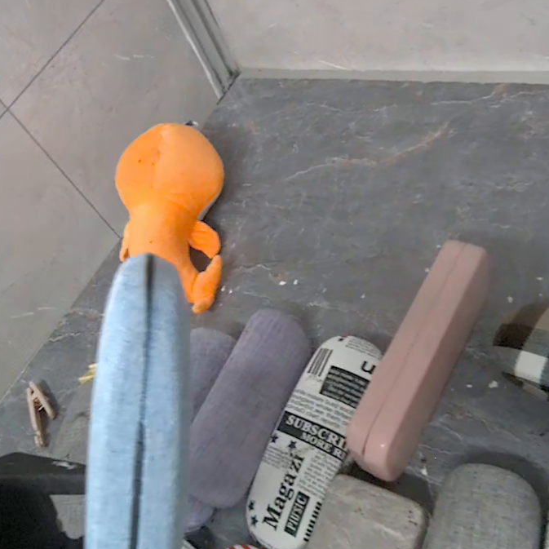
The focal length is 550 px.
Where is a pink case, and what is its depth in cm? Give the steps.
Location: (398, 403)
Endpoints: (366, 469), (474, 245)
Apparent span = √((474 − 366)² + (469 − 245)²) = 249 px
True span ≈ 16.2 cm
Distance = focal length × true span ÷ apparent span = 550 × 16.2 ÷ 249 = 35.8 cm
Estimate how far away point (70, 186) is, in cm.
71.5
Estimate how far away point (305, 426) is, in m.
0.407
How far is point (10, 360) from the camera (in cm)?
70.9
